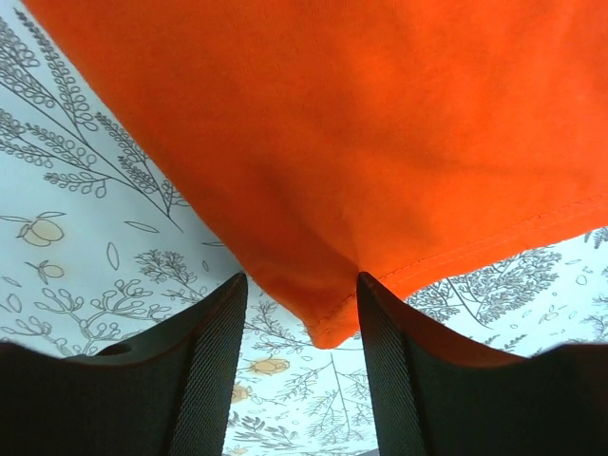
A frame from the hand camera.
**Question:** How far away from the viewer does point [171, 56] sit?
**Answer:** Roughly 3 inches.

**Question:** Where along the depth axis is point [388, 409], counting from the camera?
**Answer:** Roughly 4 inches.

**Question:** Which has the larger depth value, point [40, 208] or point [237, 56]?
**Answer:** Point [40, 208].

